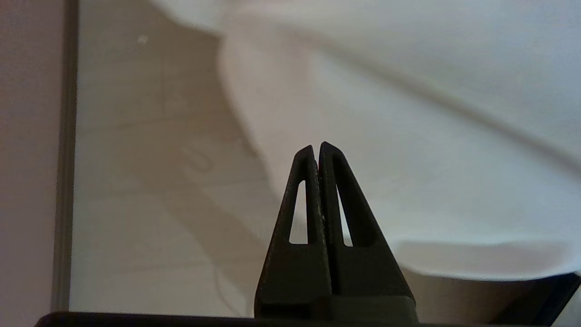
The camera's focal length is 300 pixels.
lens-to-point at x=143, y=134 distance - 77.5cm
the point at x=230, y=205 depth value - 73.5cm
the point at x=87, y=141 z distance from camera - 78.8cm
